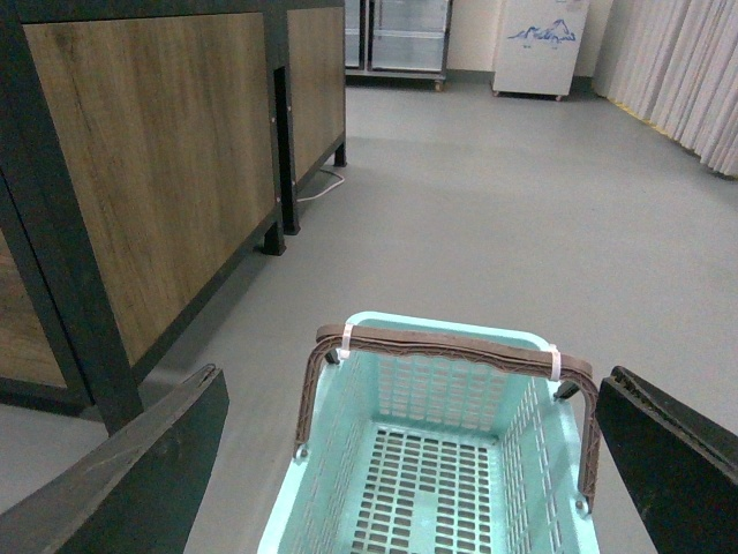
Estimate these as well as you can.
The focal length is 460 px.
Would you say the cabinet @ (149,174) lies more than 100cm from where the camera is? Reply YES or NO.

NO

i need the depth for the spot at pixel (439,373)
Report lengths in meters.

0.673

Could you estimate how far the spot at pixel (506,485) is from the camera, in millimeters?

625

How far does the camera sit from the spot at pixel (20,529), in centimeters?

5.1

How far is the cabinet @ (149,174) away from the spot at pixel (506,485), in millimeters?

654

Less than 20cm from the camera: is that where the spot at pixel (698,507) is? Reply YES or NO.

YES

